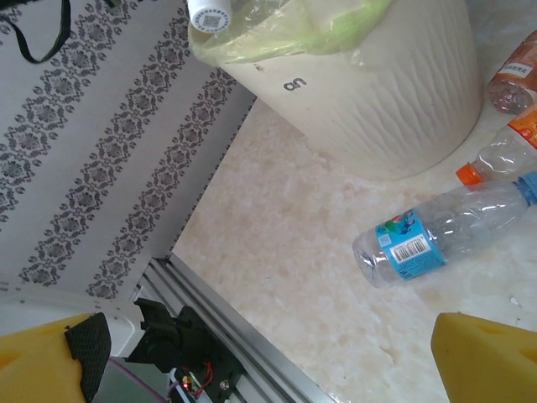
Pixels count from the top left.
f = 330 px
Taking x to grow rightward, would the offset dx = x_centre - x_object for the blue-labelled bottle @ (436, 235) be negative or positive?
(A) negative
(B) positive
(A)
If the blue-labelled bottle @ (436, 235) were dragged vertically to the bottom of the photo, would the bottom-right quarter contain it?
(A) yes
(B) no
(A)
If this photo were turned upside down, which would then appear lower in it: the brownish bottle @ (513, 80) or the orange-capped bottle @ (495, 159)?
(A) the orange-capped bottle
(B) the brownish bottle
(B)
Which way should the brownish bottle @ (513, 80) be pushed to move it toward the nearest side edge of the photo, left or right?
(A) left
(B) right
(B)
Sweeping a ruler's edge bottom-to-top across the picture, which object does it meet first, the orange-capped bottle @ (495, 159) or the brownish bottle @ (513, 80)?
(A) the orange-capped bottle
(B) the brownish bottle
(A)
